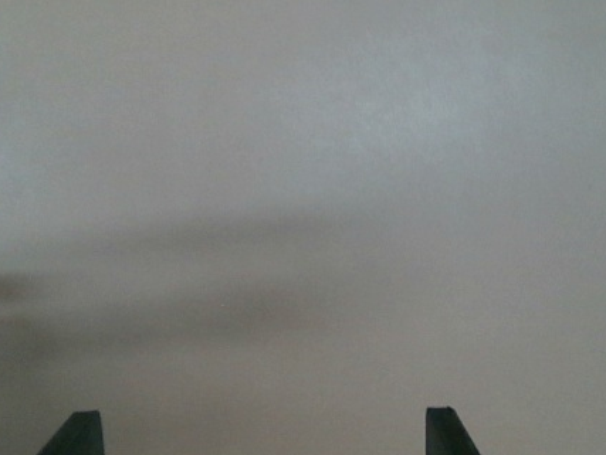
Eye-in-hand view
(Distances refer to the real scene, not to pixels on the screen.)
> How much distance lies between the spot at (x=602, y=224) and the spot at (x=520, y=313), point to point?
Roughly 128 millimetres.
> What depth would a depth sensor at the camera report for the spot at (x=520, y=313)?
Roughly 596 millimetres from the viewpoint.
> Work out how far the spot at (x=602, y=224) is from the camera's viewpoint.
About 580 millimetres from the camera.
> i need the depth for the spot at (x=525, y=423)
611 millimetres from the camera.
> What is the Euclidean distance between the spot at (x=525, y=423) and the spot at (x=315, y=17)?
About 497 millimetres.
